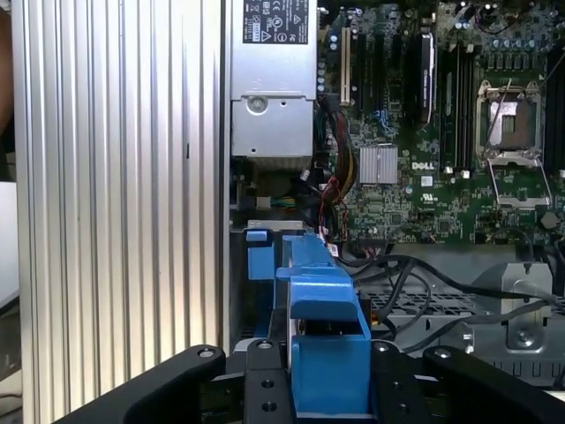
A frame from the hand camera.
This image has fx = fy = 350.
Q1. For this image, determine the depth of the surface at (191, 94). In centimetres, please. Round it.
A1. 43 centimetres or so.

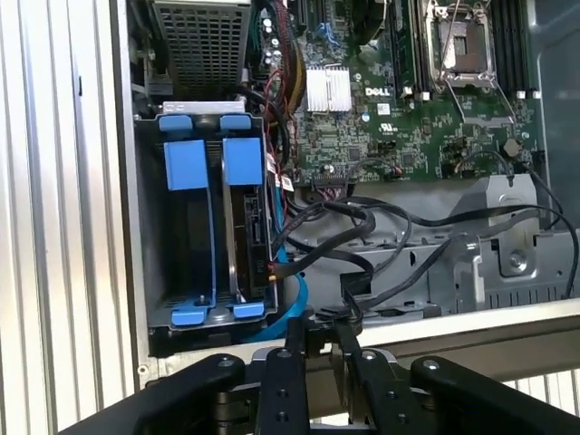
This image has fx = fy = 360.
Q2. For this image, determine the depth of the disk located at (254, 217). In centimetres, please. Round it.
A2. 20 centimetres or so.

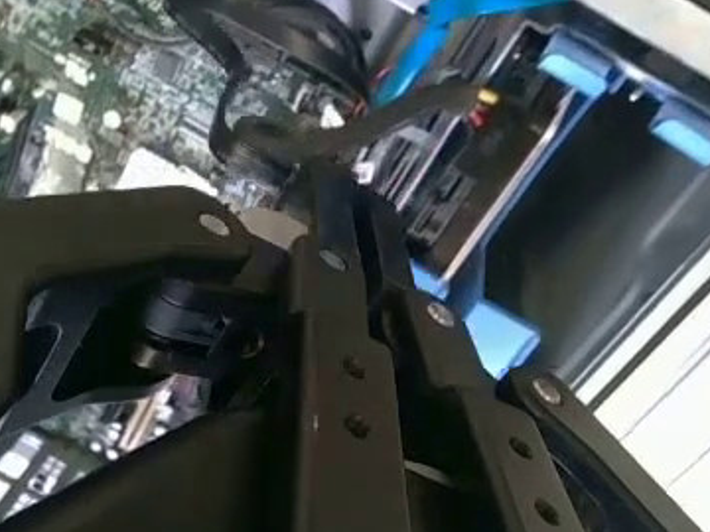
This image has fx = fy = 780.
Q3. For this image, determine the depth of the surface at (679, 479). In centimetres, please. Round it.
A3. 43 centimetres or so.

